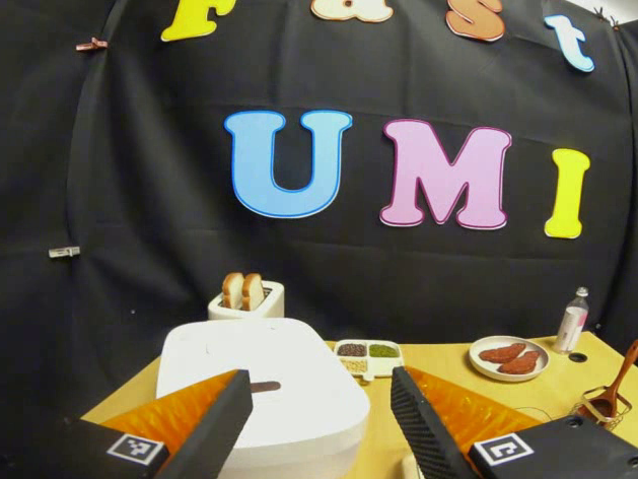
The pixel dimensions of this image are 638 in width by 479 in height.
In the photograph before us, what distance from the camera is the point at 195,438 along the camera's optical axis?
7.7 centimetres

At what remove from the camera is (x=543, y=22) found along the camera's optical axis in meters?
0.60

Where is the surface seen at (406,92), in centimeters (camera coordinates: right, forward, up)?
(22.7, 74.2, 43.1)

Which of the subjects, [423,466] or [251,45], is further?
[251,45]

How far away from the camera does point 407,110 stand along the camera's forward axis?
75.1 centimetres

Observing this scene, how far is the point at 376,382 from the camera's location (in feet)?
2.00

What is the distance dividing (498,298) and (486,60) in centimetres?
76.0

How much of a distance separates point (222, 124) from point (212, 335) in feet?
2.02

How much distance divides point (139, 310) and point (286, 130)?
0.74 metres

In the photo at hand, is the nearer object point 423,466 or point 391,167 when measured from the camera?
point 423,466

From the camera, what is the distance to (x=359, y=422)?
10.87 inches

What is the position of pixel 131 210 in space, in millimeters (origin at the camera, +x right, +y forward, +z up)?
(-541, 821, 90)

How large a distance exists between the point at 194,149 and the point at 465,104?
2.432ft

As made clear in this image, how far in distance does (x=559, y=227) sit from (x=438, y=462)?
36.19 inches

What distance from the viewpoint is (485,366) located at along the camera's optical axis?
60.8cm

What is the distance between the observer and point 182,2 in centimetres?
69.0

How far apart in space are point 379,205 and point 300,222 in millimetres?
207

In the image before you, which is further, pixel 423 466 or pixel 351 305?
pixel 351 305

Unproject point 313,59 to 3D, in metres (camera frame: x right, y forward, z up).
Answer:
(-0.014, 0.744, 0.545)

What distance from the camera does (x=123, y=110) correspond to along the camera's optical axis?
2.464ft

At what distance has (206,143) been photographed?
800 mm
